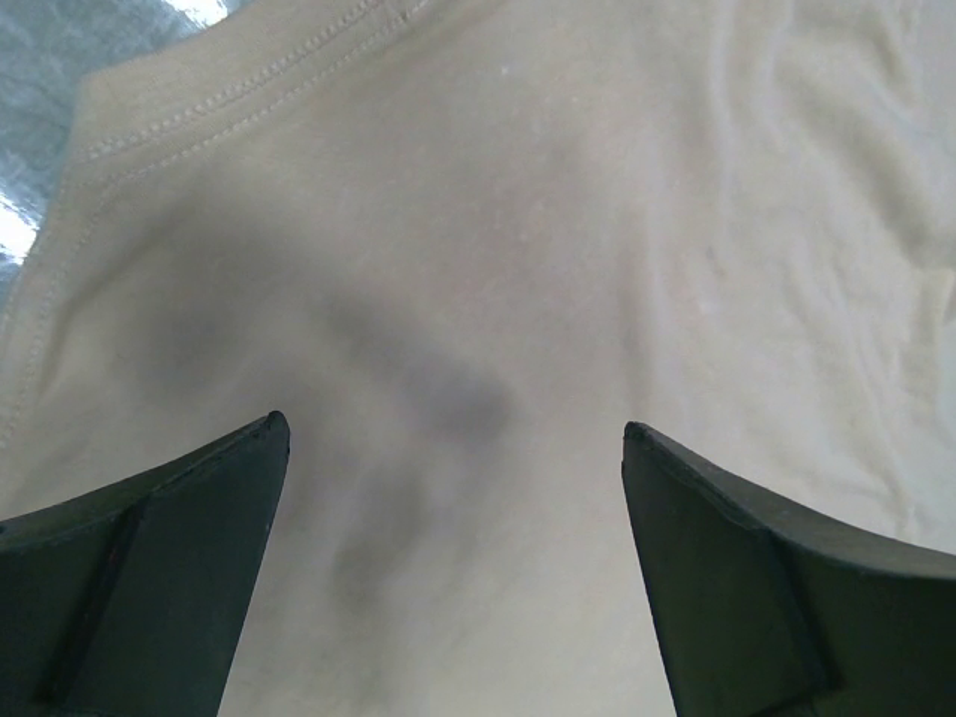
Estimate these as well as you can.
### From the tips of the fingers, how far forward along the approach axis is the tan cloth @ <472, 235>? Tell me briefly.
Around 0.074 meters to go.

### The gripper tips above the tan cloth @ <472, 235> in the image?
No.

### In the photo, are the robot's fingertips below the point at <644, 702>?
No.

